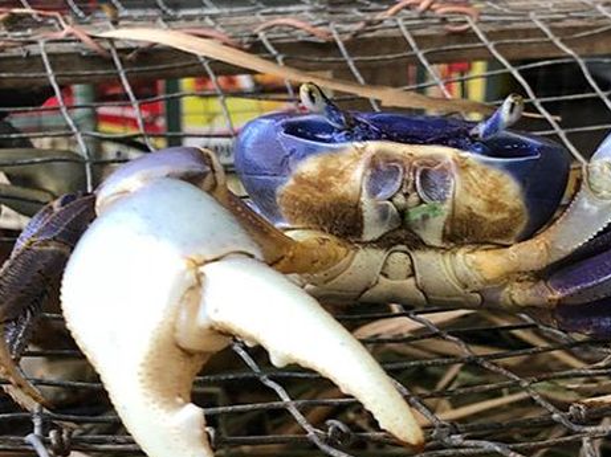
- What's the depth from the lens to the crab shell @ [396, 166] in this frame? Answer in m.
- About 0.595 m
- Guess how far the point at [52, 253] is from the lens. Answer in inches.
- About 22.0 in
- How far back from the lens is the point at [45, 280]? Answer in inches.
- About 22.1 in
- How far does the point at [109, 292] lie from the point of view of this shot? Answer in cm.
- About 47.1 cm
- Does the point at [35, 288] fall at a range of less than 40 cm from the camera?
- No
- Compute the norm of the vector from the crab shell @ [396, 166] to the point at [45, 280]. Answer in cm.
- About 10.8 cm
